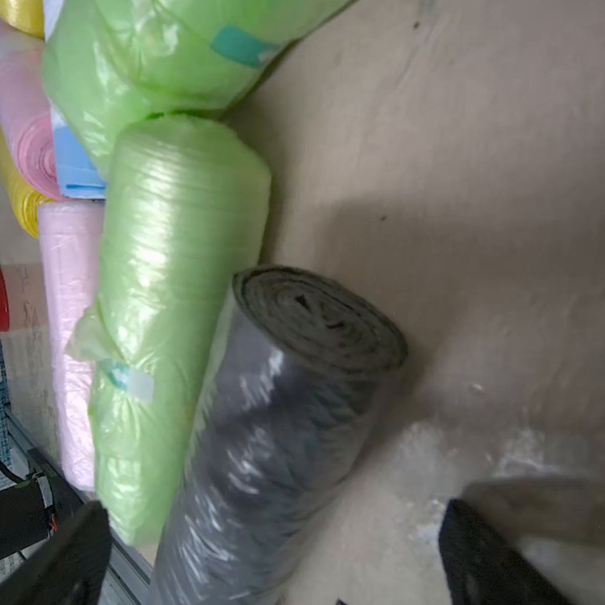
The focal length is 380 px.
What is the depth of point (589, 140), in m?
0.07
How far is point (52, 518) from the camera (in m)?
0.41
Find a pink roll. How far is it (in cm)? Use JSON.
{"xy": [8, 50], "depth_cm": 20.8}
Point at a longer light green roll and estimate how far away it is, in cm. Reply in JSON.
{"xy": [186, 197], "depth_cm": 10.7}
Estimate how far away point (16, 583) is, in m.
0.07
